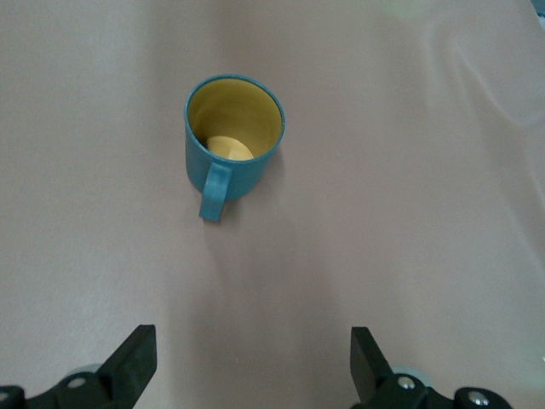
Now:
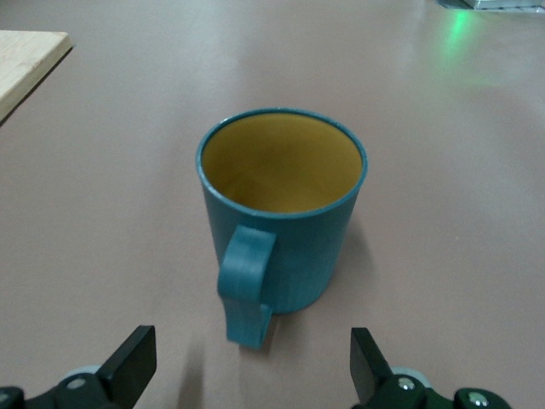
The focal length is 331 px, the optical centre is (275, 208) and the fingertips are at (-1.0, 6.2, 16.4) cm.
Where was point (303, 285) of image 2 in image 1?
[242, 187]
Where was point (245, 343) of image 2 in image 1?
[209, 218]
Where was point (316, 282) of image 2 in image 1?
[249, 184]
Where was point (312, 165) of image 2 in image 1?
[249, 111]
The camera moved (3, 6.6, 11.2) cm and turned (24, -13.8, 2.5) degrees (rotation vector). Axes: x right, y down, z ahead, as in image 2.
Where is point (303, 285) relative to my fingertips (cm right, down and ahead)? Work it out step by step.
Same point in image 1: (242, 187)
Lens distortion: small
With the camera's turn undone = (242, 187) rotated by (-24, 13.8, -2.5) degrees = (326, 332)
Shift in y = 332 − 285 = 47 px
Pixels from centre = 332 − 208 = 124 px
Depth = (focal length × move down − pixels from centre × move ahead) ÷ shift = (331 × 6.6 − 124 × 11.2) ÷ 47 = (2184.6 − 1388.8) ÷ 47 = 795.8 ÷ 47 = 16.9 cm
Right of the camera = (x − centre x) × depth ÷ focal length = (303 − 275) × 16.9 ÷ 331 = 1.4 cm
Down from the camera = (y − centre y) × depth ÷ focal length = (285 − 208) × 16.9 ÷ 331 = 3.9 cm
From the fingertips = (right, down, depth) − fingertips = (1.4, 3.9, 16.9) − (-1.0, 6.2, 16.4) = (2.4, -2.3, 0.5) cm
Would closing now pinch that exact spot? no
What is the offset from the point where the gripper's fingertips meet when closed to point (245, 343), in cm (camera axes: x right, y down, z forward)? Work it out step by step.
Same point in image 1: (209, 218)
Lens distortion: small
With the camera's turn undone = (209, 218) rotated by (-24, 13.8, -2.5) degrees = (292, 368)
Shift in x = 292 − 245 = 47 px
Pixels from centre = 292 − 275 = 17 px
Depth = (focal length × move right − pixels from centre × move ahead) ÷ shift = (331 × 3 − 17 × 11.2) ÷ 47 = (993 − 190.4) ÷ 47 = 802.6 ÷ 47 = 17.1 cm
Right of the camera = (x − centre x) × depth ÷ focal length = (245 − 275) × 17.1 ÷ 331 = -1.5 cm
Down from the camera = (y − centre y) × depth ÷ focal length = (343 − 208) × 17.1 ÷ 331 = 7.0 cm
From the fingertips = (right, down, depth) − fingertips = (-1.5, 7.0, 17.1) − (-1.0, 6.2, 16.4) = (-0.5, 0.8, 0.7) cm
Would closing now pinch that exact spot? maybe
